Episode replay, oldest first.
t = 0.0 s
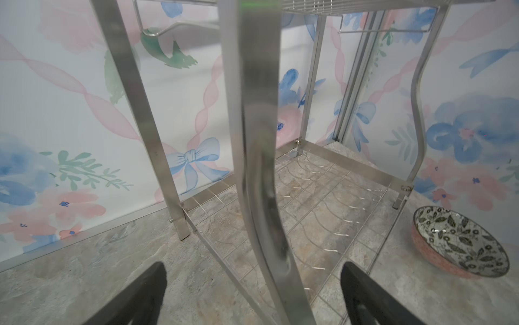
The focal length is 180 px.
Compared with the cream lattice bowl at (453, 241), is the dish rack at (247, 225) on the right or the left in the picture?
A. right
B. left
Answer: B.
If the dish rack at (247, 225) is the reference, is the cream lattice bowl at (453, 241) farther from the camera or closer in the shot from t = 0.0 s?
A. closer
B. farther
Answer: B.
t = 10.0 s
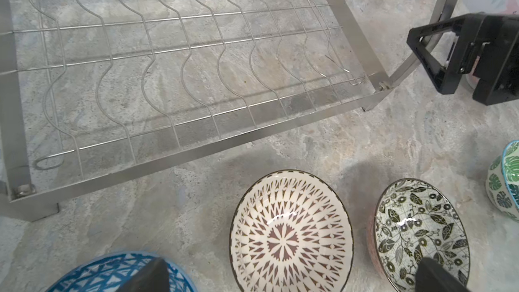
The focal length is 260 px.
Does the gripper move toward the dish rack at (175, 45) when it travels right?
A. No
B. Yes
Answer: A.
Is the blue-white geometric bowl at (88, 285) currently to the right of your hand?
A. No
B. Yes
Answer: A.
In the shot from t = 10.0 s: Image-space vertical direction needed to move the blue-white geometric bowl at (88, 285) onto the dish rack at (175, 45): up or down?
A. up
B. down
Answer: A.
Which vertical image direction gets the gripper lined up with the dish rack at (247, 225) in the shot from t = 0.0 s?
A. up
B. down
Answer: A.
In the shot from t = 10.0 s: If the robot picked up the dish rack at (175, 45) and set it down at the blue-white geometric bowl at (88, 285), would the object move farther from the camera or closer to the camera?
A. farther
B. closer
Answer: B.
